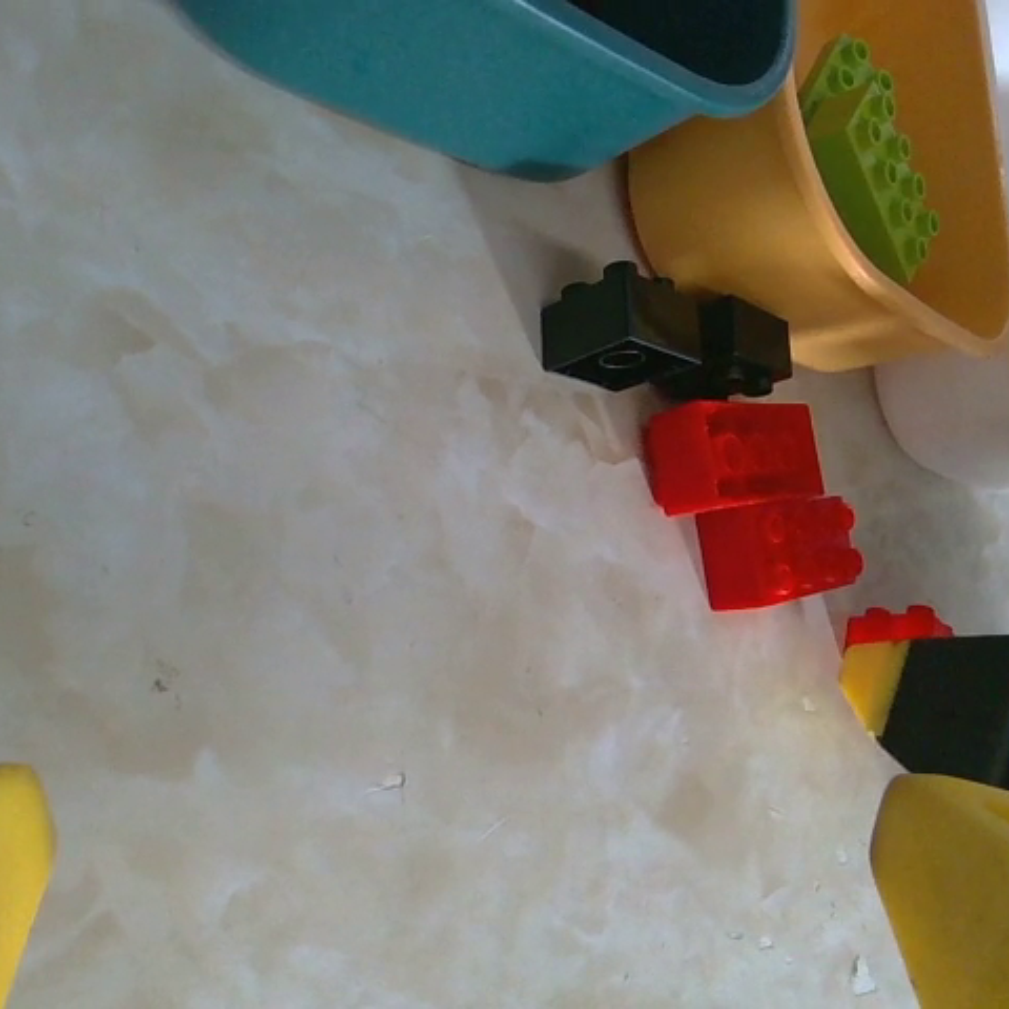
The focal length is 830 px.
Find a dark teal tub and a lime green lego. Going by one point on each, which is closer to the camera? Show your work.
Dark teal tub: pixel (532, 89), depth ≈ 17.8 cm
Lime green lego: pixel (862, 156), depth ≈ 27.5 cm
Depths: 17.8 < 27.5
Answer: dark teal tub
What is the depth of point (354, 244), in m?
0.199
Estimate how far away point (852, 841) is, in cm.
29.8
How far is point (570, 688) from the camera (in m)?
0.221
